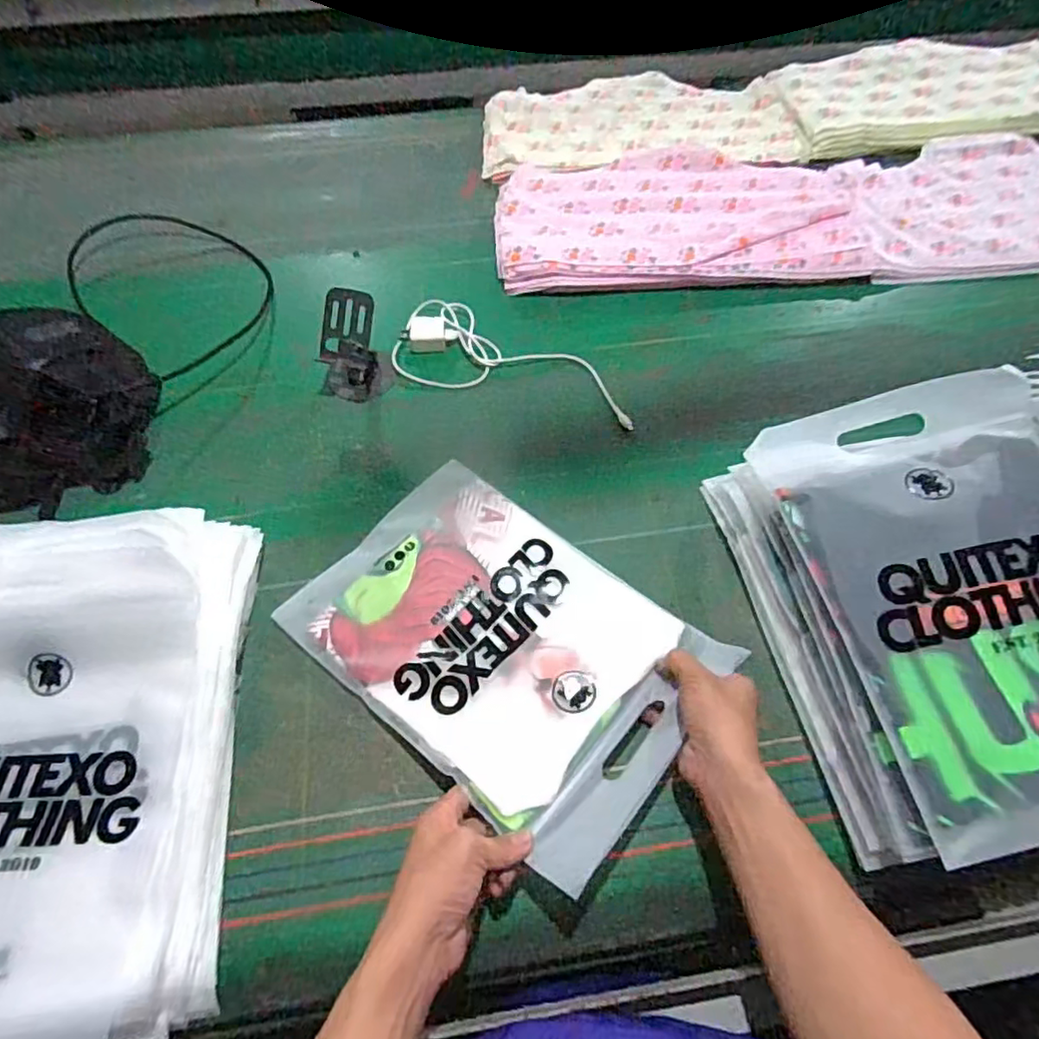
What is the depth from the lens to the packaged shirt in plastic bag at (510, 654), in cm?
55.9
